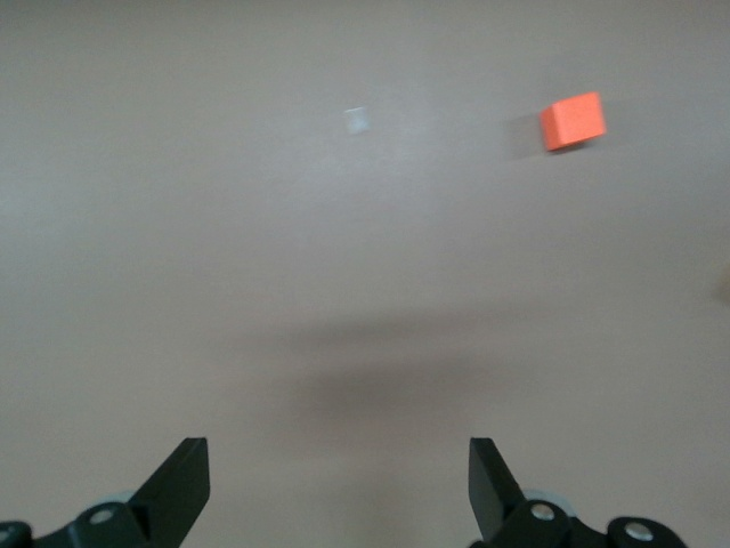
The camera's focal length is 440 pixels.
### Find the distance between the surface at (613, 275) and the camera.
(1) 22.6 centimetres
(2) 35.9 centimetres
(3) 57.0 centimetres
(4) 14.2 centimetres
3

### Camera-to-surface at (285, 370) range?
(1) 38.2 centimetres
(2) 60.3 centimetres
2

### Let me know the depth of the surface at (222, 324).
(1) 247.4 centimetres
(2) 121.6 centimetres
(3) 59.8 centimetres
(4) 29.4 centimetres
3

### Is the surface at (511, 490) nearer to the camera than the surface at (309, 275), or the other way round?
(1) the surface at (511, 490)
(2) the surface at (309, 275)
1

